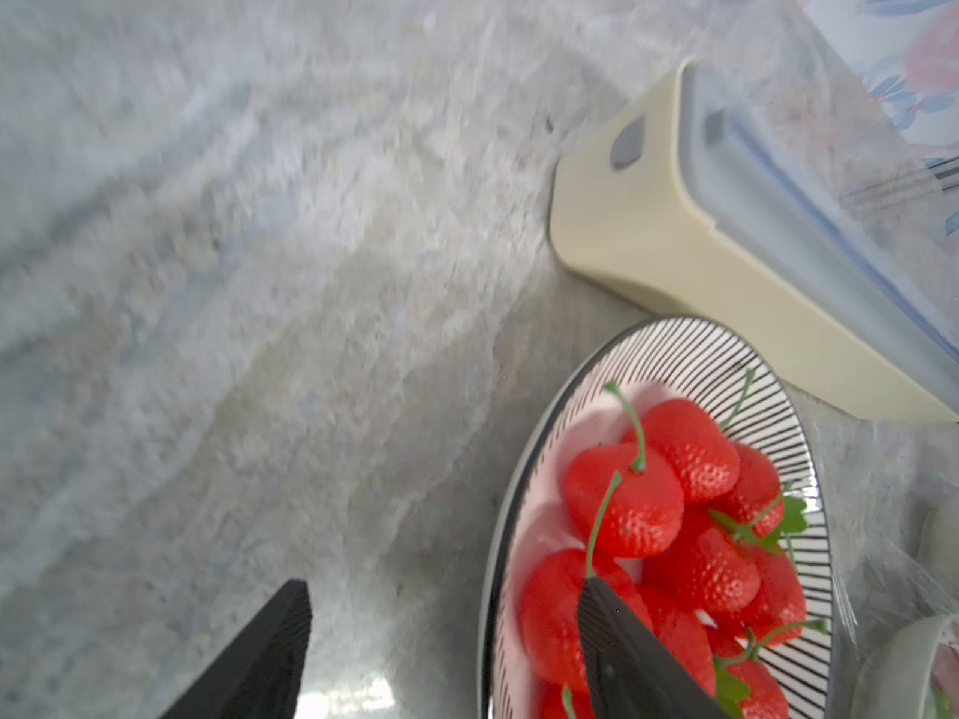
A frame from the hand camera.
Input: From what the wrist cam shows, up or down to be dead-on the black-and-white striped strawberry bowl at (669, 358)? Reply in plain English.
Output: Pointing the TCP at the black-and-white striped strawberry bowl means moving it in the image up.
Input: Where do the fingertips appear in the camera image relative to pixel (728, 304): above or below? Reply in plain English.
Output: The fingertips appear below pixel (728, 304) in the camera image.
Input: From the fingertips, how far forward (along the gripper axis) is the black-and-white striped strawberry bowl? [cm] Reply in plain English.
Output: The along-axis distance from the fingertips to the black-and-white striped strawberry bowl works out to 8.5 centimeters.
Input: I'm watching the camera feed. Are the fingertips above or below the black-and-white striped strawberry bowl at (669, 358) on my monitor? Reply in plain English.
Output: The fingertips appear below the black-and-white striped strawberry bowl at (669, 358) in the picture.
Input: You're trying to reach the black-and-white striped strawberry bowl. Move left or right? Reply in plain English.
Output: Measured against the claw, the black-and-white striped strawberry bowl lies right.
